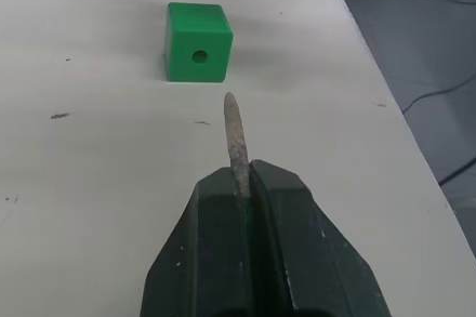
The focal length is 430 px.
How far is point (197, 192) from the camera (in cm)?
8.0
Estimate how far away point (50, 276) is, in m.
0.130
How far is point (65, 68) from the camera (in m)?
0.208
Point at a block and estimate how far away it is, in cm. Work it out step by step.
Location: (199, 43)
Edge pixels: (196, 81), (200, 4)
Span in the image = √((200 − 196)² + (81 − 4)²) = 77 px
True span ≈ 3.9 cm
Distance = focal length × true span / span in the image = 430 × 3.9 / 77 = 21.8 cm
